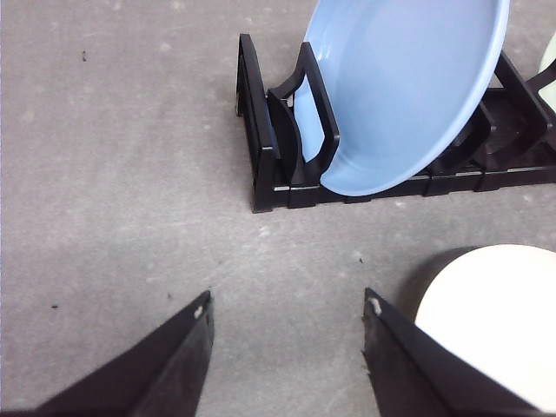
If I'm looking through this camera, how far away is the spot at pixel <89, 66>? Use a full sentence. The distance from the camera to the spot at pixel <89, 66> is 38.2 cm.
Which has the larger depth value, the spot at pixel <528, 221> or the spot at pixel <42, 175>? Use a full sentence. Measured from the camera, the farther of the spot at pixel <528, 221> and the spot at pixel <42, 175> is the spot at pixel <528, 221>.
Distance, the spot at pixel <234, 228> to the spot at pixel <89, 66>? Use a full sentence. The distance from the spot at pixel <234, 228> to the spot at pixel <89, 66> is 22.4 cm.
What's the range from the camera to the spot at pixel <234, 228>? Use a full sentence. Measured from the camera, the spot at pixel <234, 228> is 31.4 cm away.
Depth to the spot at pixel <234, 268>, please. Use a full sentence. From where the picture was taken, the spot at pixel <234, 268> is about 29.6 cm away.
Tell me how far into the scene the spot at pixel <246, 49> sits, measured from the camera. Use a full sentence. The distance from the camera to the spot at pixel <246, 49> comes out to 31.0 cm.
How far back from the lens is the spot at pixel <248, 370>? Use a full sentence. The spot at pixel <248, 370> lies at roughly 26.0 cm from the camera.
